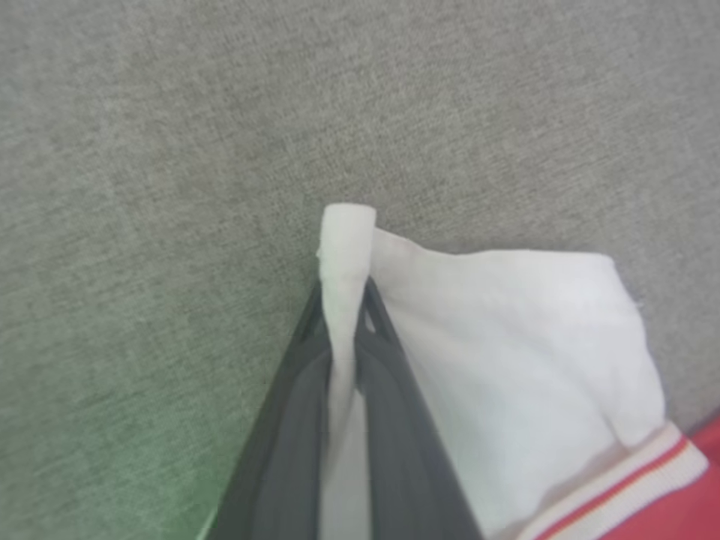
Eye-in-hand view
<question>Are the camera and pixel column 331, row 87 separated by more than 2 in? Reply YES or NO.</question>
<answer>YES.</answer>
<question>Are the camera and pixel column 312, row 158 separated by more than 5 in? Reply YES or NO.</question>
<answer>NO.</answer>
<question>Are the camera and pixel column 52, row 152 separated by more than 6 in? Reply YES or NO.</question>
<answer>NO.</answer>
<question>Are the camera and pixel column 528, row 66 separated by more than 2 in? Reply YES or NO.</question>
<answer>YES.</answer>
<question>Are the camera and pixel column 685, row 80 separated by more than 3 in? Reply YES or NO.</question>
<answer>YES.</answer>
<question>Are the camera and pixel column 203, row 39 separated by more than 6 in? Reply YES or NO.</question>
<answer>NO.</answer>
